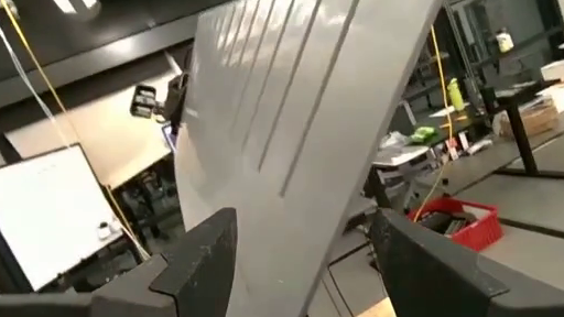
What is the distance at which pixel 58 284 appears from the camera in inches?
91.86

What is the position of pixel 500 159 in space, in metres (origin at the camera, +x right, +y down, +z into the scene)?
(2.093, 0.005, 3.424)

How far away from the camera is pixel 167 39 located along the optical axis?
3.053 m

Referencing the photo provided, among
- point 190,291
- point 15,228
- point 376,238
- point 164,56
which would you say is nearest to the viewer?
point 190,291

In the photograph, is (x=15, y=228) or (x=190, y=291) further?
(x=15, y=228)

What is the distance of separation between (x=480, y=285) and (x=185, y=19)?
3.382m

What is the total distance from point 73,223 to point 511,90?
10.560ft

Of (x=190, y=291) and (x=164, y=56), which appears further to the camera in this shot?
(x=164, y=56)

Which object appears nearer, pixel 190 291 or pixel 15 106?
pixel 190 291

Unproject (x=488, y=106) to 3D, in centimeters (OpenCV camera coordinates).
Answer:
(141.8, -36.0, 245.6)

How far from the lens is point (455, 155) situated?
12.615ft

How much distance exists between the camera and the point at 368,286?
239.2 cm

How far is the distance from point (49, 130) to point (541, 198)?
3.831 metres

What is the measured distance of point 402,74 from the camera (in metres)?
0.077

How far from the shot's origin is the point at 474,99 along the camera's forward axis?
266.3 centimetres

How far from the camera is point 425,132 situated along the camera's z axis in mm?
2412

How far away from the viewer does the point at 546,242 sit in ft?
6.880

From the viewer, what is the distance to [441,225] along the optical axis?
2.468 m

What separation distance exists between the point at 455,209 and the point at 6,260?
263.9cm

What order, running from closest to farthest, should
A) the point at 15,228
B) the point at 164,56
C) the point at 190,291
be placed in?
the point at 190,291
the point at 15,228
the point at 164,56

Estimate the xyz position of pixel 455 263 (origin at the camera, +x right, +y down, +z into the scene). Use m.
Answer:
(0.034, 0.021, 0.069)

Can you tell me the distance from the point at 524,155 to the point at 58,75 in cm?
387.2

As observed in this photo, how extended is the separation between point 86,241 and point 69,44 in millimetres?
1617
